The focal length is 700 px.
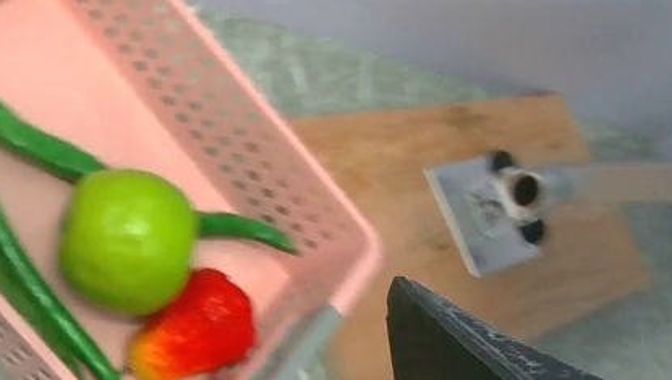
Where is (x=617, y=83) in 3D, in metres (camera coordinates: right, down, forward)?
(0.298, -0.115, 0.820)

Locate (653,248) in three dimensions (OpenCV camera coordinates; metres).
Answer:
(0.344, 0.066, 0.841)

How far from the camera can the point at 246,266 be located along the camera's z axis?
0.47m

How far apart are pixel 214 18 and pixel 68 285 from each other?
0.861ft

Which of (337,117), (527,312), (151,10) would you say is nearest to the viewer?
(151,10)

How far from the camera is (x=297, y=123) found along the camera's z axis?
544mm

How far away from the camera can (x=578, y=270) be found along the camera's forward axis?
70.5cm

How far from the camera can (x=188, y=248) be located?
36.7cm

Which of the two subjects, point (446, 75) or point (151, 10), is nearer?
point (151, 10)

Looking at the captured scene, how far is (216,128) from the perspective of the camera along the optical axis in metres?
0.45

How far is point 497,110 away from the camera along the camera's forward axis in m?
0.73

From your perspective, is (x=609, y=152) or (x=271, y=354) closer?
(x=271, y=354)

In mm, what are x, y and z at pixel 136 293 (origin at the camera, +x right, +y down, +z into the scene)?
(-104, 54, 353)

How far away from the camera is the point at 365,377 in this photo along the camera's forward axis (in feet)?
1.59

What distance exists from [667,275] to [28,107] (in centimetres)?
71.0

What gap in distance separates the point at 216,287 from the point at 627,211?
23.25 inches

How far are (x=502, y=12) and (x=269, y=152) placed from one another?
12.28 inches

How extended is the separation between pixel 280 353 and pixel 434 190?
275 millimetres

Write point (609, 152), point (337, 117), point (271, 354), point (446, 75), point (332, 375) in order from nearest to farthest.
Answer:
1. point (271, 354)
2. point (332, 375)
3. point (337, 117)
4. point (446, 75)
5. point (609, 152)

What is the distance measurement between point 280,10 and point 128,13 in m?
0.17

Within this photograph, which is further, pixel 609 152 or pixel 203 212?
pixel 609 152

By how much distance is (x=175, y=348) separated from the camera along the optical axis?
0.37 metres

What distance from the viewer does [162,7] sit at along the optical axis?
417mm
